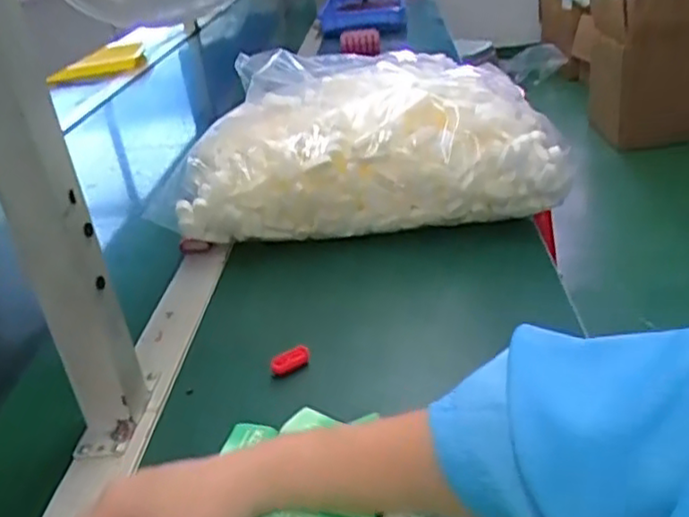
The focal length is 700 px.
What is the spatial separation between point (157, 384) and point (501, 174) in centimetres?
39.3

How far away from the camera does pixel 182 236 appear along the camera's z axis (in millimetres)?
771

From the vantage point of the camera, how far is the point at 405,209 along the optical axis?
759 mm

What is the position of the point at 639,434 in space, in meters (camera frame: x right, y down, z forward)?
(0.128, 0.076, 0.303)

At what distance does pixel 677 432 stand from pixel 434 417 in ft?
0.400

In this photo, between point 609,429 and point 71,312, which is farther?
point 71,312

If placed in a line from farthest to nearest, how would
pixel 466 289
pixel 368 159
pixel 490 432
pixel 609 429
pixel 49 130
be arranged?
pixel 466 289, pixel 368 159, pixel 49 130, pixel 490 432, pixel 609 429

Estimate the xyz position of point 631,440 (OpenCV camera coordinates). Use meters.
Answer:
(0.125, 0.079, 0.304)

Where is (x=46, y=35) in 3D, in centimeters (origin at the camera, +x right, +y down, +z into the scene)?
(-18.9, -14.2, 44.4)

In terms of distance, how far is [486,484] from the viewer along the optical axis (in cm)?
34.5

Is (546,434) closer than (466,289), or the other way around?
(546,434)

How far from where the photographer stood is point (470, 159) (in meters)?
0.717

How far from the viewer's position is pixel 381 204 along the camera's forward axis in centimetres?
75.4

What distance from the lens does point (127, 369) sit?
1.738 ft

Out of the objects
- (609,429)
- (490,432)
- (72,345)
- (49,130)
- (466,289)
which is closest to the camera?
(609,429)

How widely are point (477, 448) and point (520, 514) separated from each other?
37 mm

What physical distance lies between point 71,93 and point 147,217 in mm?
942

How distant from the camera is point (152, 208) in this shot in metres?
0.731

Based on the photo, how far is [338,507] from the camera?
38.2 cm

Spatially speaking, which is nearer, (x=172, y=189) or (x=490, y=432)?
(x=490, y=432)

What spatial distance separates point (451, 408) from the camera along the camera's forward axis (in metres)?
0.371

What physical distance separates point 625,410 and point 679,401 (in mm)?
24

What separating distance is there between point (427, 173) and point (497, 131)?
3.28 inches
